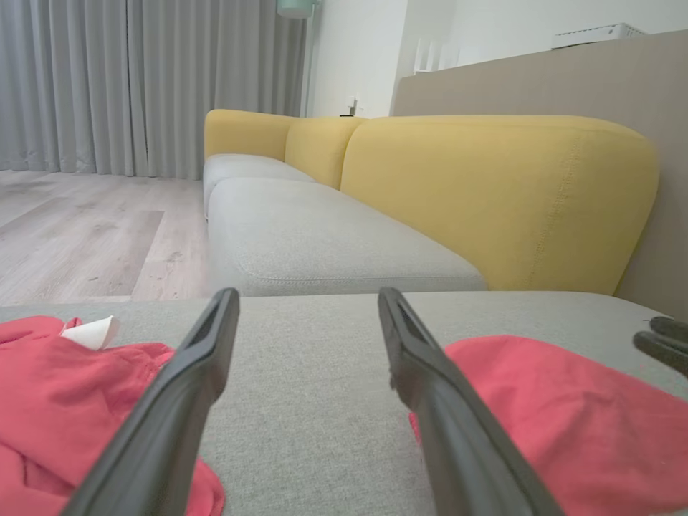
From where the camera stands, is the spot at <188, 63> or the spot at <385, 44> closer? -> The spot at <385, 44>
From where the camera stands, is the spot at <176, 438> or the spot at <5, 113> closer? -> The spot at <176, 438>
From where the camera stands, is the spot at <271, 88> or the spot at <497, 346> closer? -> The spot at <497, 346>
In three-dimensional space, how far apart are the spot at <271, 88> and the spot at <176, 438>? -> 3.80m
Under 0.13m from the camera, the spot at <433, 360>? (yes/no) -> Yes
